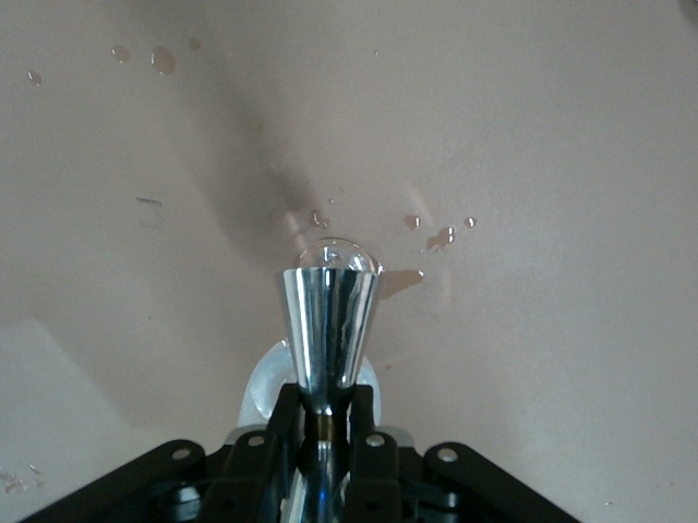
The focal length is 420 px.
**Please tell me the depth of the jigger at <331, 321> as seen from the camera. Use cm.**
14.1 centimeters

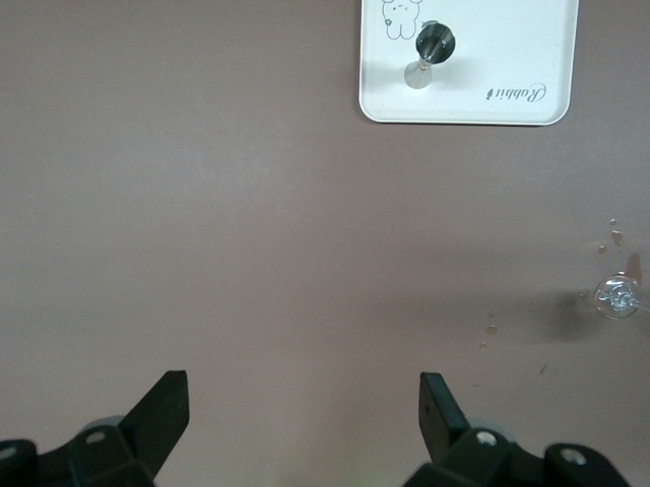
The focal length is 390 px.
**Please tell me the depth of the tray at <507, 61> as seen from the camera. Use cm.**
57.4 centimeters

